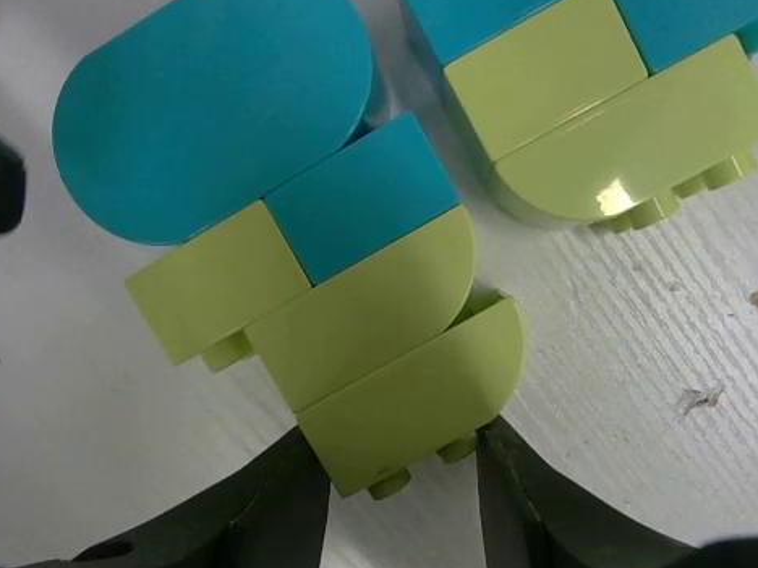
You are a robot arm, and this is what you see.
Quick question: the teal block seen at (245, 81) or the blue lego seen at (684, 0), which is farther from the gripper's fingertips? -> blue lego
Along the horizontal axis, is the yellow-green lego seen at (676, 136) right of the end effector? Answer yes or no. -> Yes.
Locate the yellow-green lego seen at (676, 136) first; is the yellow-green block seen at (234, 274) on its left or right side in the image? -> left
